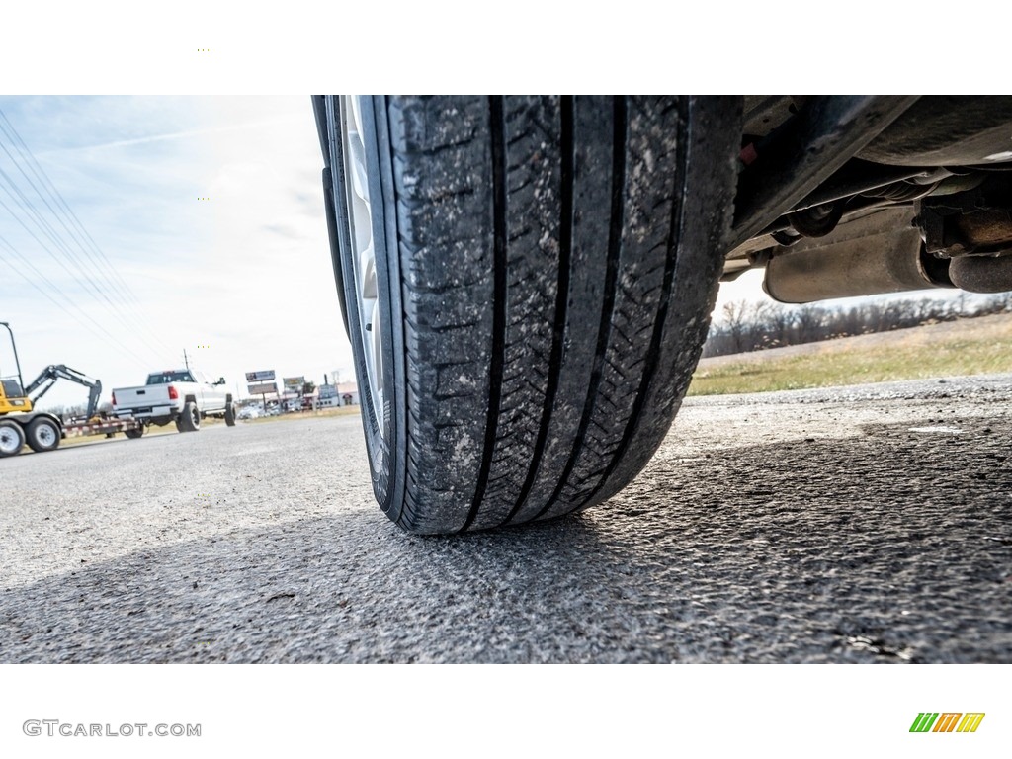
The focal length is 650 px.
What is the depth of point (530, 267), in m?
0.439
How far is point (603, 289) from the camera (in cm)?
45.6
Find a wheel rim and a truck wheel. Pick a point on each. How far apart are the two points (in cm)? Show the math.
Wheel rim: at (362, 250), depth ≈ 57.9 cm
Truck wheel: at (525, 292), depth ≈ 44.7 cm
Gap in the image plane ≈ 15.3 cm
Depth gap = 57.9 - 44.7 = 13.2 cm
Total distance = √(gap in the image plane² + depth gap²) = √(15.3² + 13.2²) = 20.2 cm
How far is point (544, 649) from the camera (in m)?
0.436
